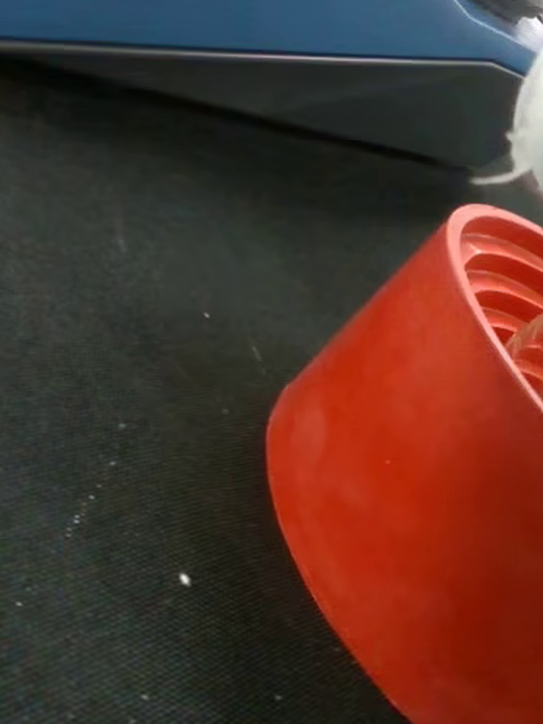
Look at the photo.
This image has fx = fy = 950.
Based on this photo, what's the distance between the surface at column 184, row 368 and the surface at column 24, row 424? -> Roughly 0.040 metres
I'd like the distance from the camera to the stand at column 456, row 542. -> Roughly 0.136 metres
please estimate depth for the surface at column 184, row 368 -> Roughly 0.172 metres
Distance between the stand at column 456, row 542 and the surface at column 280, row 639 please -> Roughly 0.030 metres
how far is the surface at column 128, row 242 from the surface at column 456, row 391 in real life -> Roughly 0.081 metres
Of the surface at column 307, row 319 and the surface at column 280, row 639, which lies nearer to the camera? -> The surface at column 280, row 639
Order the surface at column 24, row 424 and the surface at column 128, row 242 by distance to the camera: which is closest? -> The surface at column 24, row 424
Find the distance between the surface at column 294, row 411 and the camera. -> Roughly 0.168 metres
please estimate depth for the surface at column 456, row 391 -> Roughly 0.136 metres
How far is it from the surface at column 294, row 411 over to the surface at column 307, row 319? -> Roughly 0.049 metres
